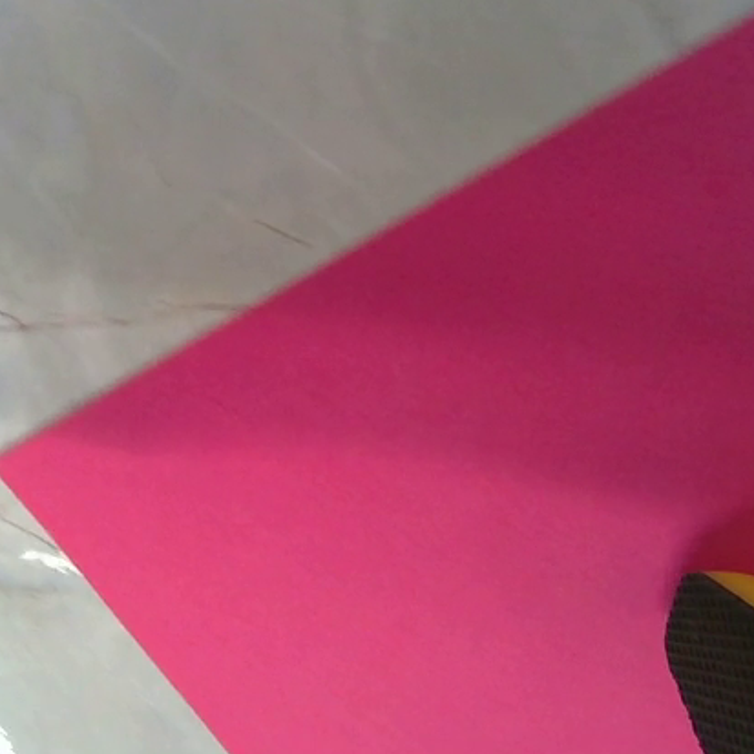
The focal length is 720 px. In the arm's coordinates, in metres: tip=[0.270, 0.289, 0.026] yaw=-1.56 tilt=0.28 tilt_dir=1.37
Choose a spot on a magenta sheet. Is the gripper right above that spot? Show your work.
Magenta sheet: at (393, 521)
Spot straight below the gripper: (348, 537)
Gap right in the picture ≈ 0.006 m
Gap up in the picture ≈ 0.004 m
Picture right, in the arm's axes = (cos(yaw), sin(yaw)) = (cos(-1.56), sin(-1.56)) = (0.011, -1.000)
Picture up, in the arm's axes = (-sin(yaw), cos(yaw)) = (1.000, 0.011)
Move = gap right × picture right + gap up × picture up = 0.006 × (0.011, -1.000) + 0.004 × (1.000, 0.011) = (0.004, -0.006) m
New position = tip + move = (0.270, 0.289) + (0.004, -0.006) = (0.274, 0.283) m
Distance to move = √(0.004² + (-0.006)²) = 0.007 m
Lined up (within 0.02 m)? 0.007 < 0.02, so yes
